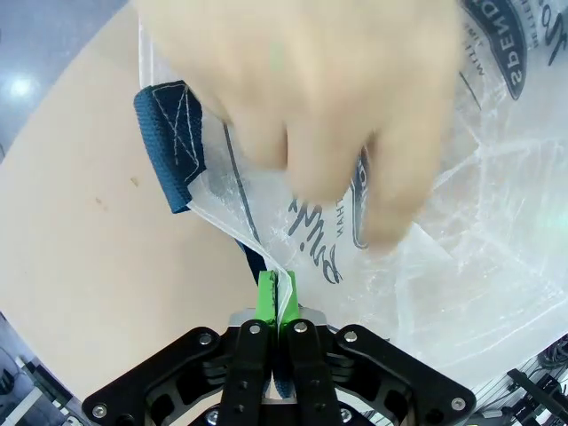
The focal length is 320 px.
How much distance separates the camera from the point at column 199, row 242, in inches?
14 in
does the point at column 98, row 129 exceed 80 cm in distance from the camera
no
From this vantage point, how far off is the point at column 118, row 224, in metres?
0.36 m
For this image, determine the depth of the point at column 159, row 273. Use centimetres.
37 cm
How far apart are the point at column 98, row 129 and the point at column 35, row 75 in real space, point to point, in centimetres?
16 cm
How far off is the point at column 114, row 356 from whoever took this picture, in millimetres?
396 mm
